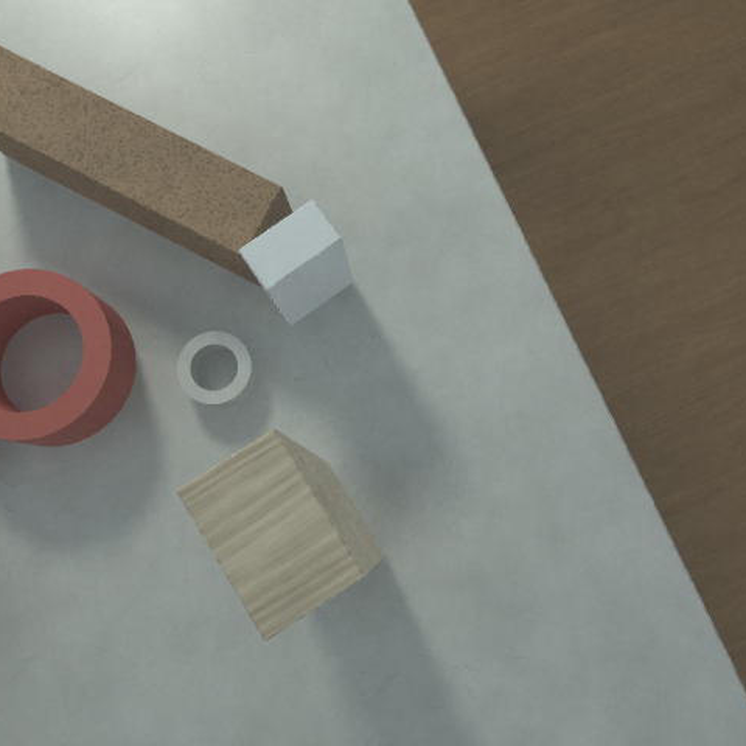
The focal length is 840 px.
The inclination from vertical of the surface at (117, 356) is 1 deg.
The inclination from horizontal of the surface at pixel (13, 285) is 0 deg.
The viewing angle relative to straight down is 10 deg.
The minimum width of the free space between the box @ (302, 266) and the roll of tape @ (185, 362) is 33 mm.
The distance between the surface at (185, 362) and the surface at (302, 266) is 122 mm.
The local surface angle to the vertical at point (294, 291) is 0 deg.
